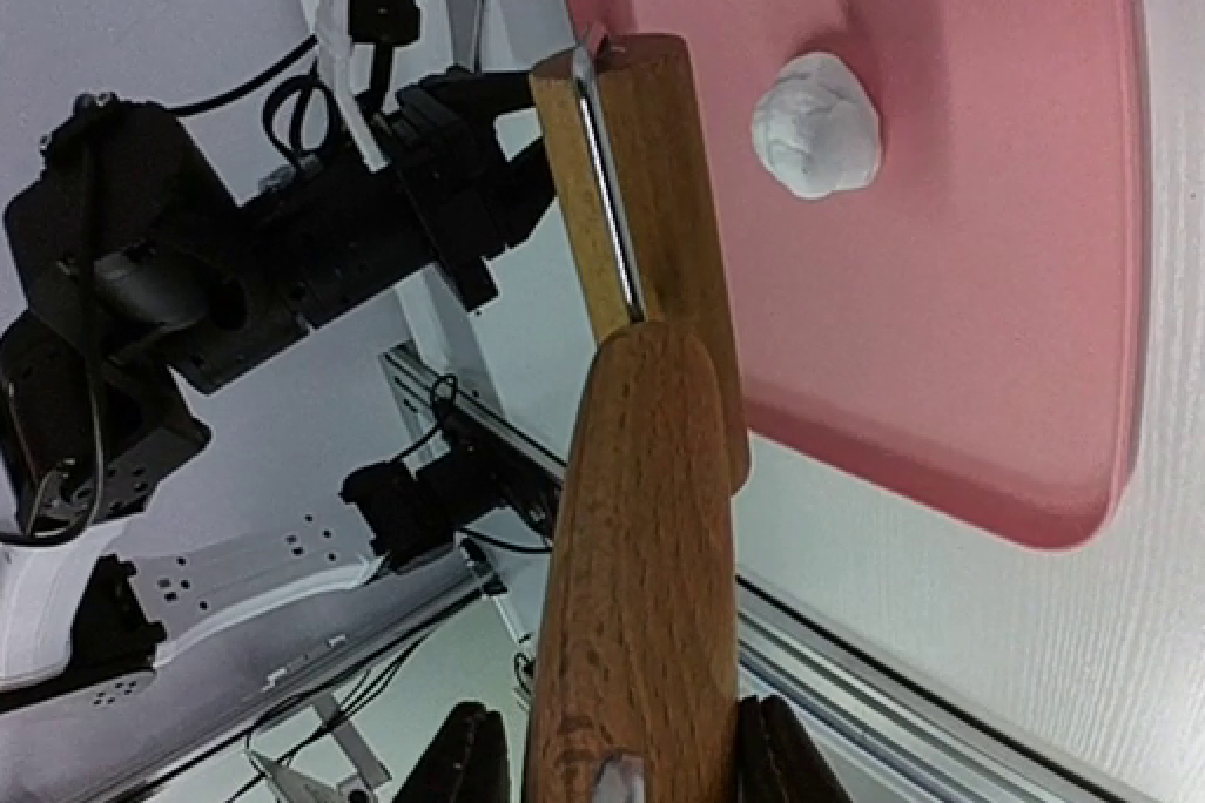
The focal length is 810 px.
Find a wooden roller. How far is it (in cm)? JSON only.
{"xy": [635, 679], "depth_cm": 8.5}
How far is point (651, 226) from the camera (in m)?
0.148
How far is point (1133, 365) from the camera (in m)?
0.197
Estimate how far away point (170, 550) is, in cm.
70.8
